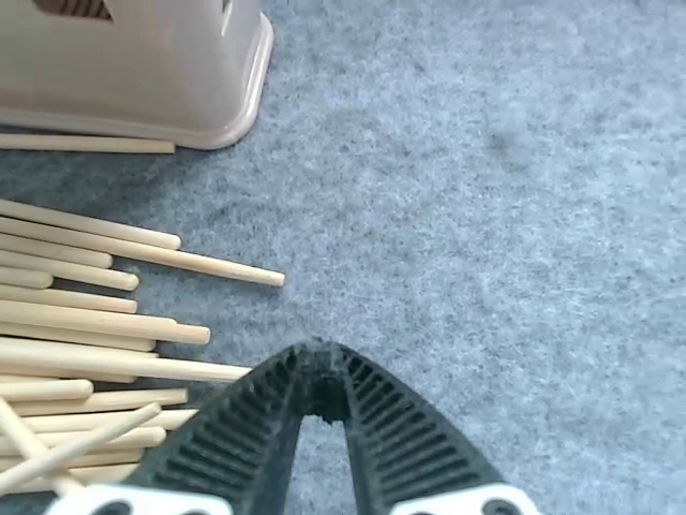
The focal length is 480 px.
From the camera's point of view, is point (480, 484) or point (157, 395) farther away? Point (157, 395).
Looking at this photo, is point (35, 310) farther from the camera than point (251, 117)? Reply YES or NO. NO.
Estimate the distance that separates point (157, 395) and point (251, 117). ~107 mm.
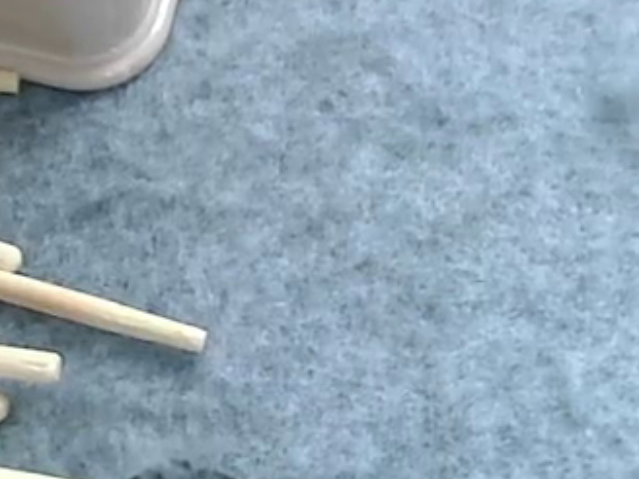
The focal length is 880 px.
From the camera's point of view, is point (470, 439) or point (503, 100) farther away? Point (503, 100).
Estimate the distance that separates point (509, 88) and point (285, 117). ~49 mm.
